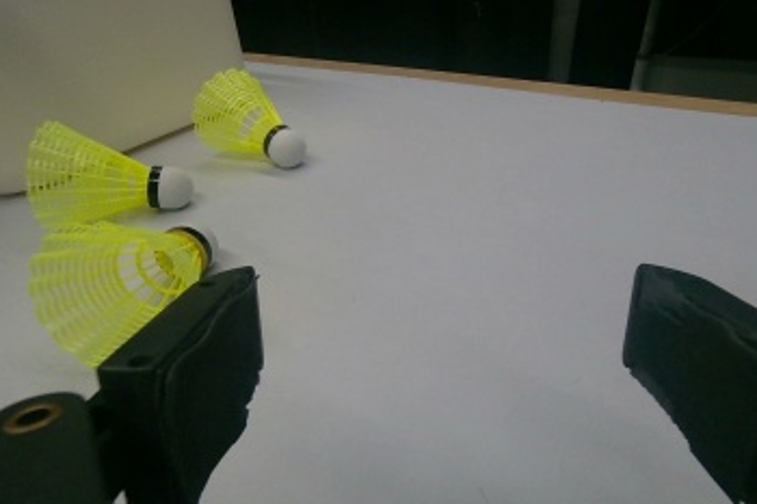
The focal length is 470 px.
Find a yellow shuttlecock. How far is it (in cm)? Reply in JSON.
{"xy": [236, 120], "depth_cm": 33.6}
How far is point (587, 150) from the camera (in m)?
0.335
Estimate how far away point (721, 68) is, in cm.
127.0
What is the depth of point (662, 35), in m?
1.335
